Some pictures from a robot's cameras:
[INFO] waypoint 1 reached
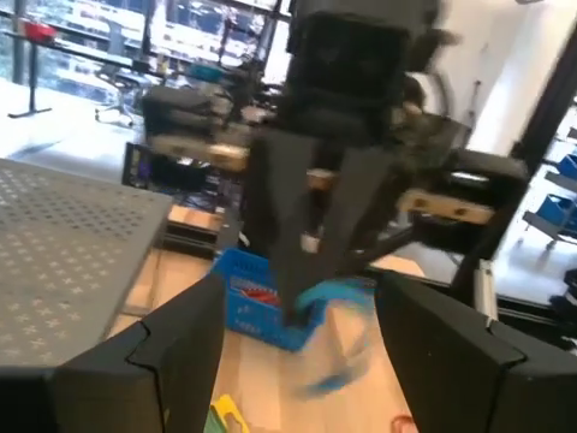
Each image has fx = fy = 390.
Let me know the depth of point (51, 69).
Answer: Its depth is about 3.76 meters.
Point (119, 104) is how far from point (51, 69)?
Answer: Roughly 0.76 meters in a straight line.
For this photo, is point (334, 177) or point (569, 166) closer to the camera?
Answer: Point (334, 177) is the nearer one.
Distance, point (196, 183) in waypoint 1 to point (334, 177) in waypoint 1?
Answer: Straight line: 0.08 meters.
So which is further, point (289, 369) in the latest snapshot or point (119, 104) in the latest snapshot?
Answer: That's point (119, 104) in the latest snapshot.
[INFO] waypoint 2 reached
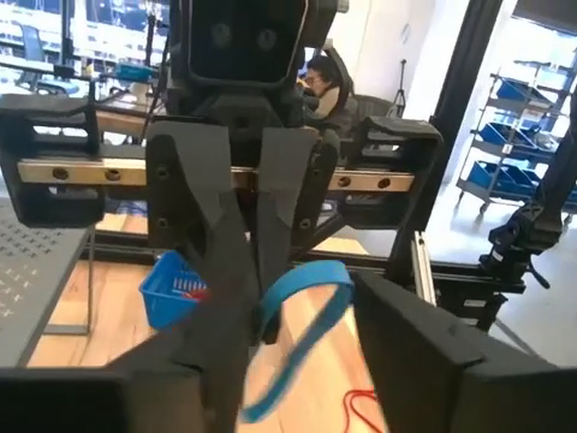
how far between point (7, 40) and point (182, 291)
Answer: 4.04 meters or so.
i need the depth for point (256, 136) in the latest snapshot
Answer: 0.17 meters from the camera.
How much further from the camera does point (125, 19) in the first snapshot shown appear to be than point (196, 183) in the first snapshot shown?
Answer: Depth difference is 3.39 meters.
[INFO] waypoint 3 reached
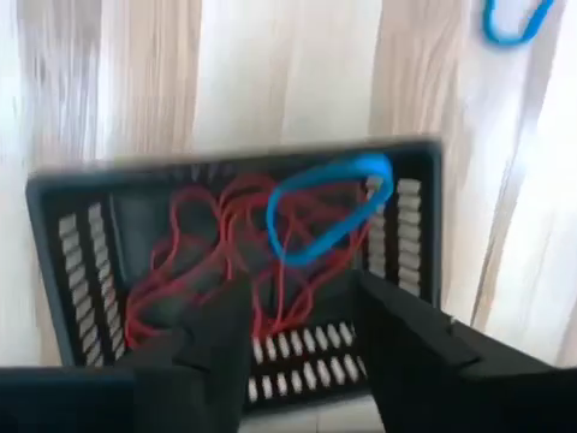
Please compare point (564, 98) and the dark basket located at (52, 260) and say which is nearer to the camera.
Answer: The dark basket located at (52, 260), by the look of it.
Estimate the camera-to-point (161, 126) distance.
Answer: That's 0.18 meters.
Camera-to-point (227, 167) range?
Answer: I'd say 0.14 meters.
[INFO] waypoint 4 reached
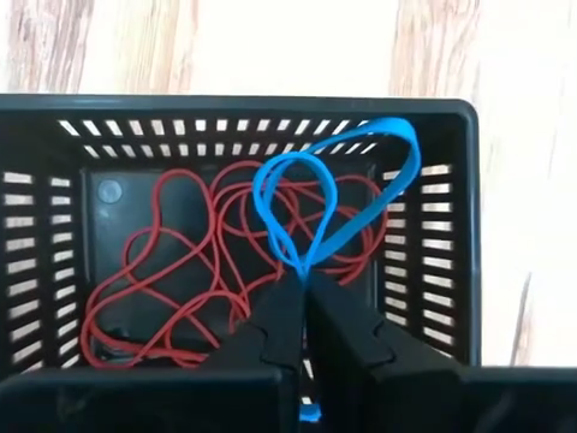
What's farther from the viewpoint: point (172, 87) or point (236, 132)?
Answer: I'd go with point (172, 87).
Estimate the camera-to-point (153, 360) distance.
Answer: Its depth is about 0.16 meters.
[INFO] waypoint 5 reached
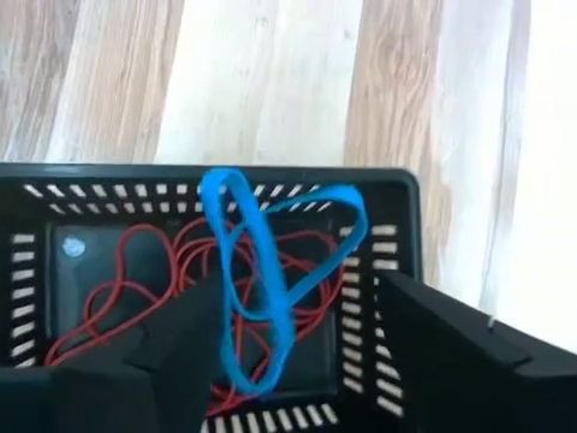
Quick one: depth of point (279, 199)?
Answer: Looks like 0.15 meters.
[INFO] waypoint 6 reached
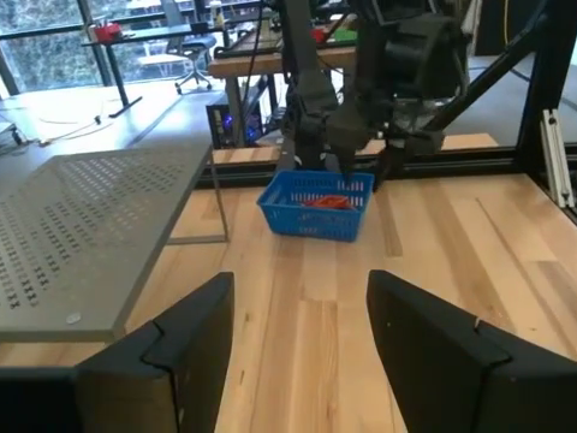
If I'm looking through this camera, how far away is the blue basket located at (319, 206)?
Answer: About 0.58 meters.
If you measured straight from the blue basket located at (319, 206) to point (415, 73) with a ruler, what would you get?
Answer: roughly 0.24 meters
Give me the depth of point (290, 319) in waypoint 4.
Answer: Approximately 0.08 meters.
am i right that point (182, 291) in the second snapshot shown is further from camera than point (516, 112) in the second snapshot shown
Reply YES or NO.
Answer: NO
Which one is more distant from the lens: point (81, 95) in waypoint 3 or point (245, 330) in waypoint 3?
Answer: Point (81, 95) in waypoint 3 is more distant.
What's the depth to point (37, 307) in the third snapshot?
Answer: I'd estimate 0.19 meters.
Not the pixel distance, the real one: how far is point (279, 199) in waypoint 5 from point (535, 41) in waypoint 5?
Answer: Approximately 0.20 meters.
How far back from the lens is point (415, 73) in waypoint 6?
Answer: Its depth is about 0.40 meters.
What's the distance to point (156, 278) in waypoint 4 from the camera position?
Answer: Somewhere near 0.16 meters.
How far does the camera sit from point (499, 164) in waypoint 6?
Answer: Roughly 0.67 meters from the viewpoint.
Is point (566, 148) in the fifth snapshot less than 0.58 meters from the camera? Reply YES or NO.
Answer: YES
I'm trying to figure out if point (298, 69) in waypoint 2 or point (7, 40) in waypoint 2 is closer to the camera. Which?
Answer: Point (298, 69) in waypoint 2 is nearer.
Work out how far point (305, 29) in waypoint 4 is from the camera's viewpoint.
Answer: 0.18 meters from the camera.
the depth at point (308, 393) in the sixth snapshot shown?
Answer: Somewhere near 0.36 meters.
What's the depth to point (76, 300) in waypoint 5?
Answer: Around 0.16 meters.
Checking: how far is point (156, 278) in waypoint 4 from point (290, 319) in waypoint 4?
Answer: Around 0.10 meters, point to point.
